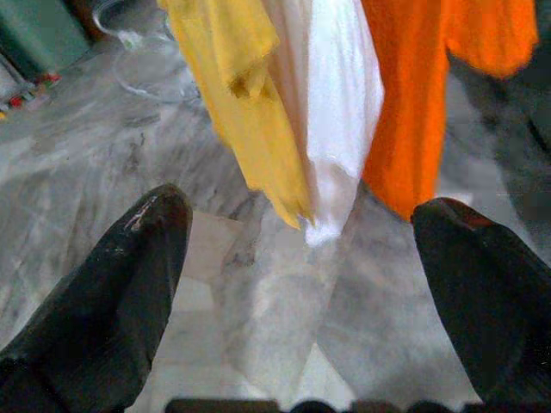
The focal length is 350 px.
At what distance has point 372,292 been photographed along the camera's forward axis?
78.2 cm

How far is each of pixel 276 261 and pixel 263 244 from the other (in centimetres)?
6.8

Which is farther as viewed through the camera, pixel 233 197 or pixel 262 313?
pixel 233 197

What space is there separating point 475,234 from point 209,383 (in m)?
0.79

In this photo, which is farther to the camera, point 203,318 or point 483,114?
point 483,114

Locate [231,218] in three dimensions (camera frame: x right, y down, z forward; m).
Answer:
(-0.131, 0.046, 1.011)

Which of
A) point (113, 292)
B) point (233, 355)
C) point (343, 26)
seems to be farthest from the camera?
point (233, 355)

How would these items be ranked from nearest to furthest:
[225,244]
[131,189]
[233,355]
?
[233,355] → [225,244] → [131,189]

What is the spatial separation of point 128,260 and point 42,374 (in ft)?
0.07

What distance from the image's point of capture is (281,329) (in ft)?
2.56

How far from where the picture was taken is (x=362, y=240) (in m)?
0.87

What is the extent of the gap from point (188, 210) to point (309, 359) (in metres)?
0.71

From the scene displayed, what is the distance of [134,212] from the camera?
0.261 ft

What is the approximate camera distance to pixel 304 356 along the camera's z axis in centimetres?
73.3

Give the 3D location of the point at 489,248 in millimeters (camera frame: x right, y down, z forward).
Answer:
(43, 9, 71)

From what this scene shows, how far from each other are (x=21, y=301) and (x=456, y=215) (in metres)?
1.22

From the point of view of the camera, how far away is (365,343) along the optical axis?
2.360 ft

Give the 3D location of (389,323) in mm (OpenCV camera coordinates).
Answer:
(237, 254, 732)

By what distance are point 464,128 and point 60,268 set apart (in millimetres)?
1262

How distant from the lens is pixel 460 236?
0.259 feet

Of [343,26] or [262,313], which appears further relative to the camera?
[262,313]

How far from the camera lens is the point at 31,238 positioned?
45.61 inches

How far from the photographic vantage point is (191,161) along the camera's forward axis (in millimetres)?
1219
